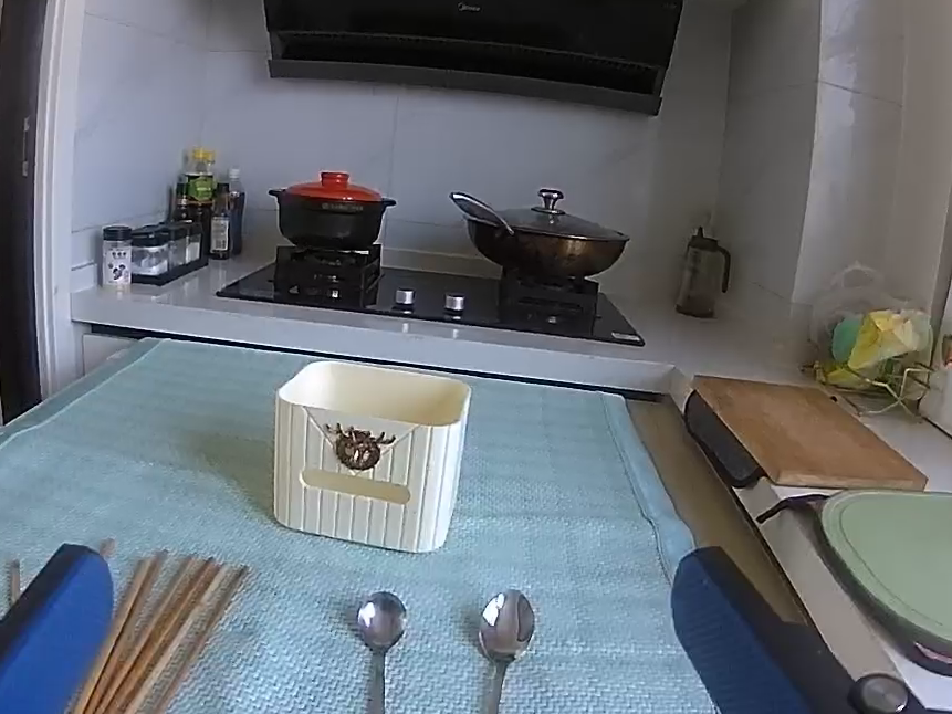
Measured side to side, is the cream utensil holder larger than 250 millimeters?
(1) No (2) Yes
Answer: (1)
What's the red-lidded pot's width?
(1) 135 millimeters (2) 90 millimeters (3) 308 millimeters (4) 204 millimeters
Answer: (4)
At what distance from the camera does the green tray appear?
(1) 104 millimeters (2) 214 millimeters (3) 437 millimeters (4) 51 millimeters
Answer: (3)
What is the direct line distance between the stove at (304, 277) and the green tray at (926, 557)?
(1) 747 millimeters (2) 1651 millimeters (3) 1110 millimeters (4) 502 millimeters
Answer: (3)
